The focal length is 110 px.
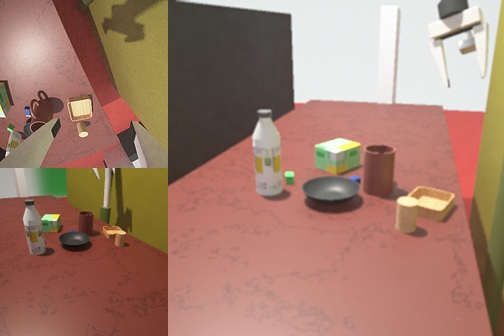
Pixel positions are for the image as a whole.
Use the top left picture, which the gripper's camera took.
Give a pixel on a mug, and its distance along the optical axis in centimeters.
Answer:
[40, 113], 30.6 centimeters

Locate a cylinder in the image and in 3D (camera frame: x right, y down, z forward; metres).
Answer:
[82, 129], at (-0.012, 0.188, 0.416)

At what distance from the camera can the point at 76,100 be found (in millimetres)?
367

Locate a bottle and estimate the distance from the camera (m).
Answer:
(13, 142), 0.366 m

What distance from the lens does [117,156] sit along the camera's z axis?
5.911ft

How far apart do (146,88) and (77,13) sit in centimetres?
81.0

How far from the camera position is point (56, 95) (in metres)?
0.371

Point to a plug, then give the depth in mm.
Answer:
[27, 111], 360 mm

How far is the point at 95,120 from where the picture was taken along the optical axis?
469 mm

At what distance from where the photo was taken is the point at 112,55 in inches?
26.65

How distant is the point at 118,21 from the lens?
0.378 meters

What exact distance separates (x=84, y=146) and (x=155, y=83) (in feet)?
1.699

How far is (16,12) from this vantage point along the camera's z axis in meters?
0.218

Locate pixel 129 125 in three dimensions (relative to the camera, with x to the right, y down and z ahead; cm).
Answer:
(79.9, 76.1, 170.3)

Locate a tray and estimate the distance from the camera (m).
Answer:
(80, 107), 0.412 m

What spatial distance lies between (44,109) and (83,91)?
151 mm

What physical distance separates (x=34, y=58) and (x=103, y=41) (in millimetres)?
558

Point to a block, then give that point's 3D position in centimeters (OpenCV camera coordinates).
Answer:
(10, 128), at (-34.5, 19.0, 38.1)

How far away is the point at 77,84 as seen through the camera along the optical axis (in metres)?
0.364

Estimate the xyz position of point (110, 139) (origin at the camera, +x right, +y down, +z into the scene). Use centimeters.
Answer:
(15.8, 34.7, 58.7)
